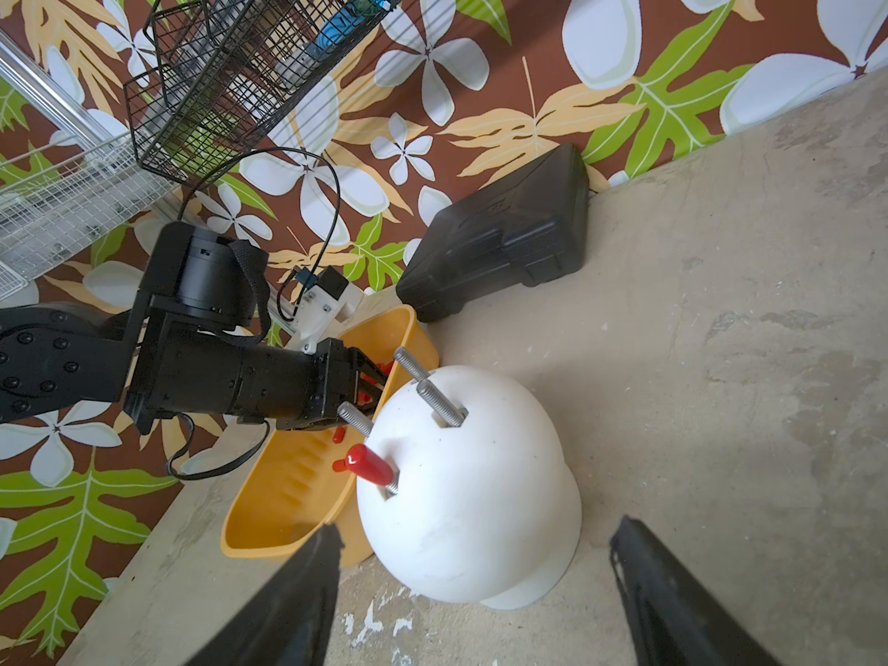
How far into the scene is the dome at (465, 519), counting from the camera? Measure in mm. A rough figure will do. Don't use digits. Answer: one hundred sixty-two millimetres
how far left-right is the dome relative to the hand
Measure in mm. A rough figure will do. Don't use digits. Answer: left six millimetres
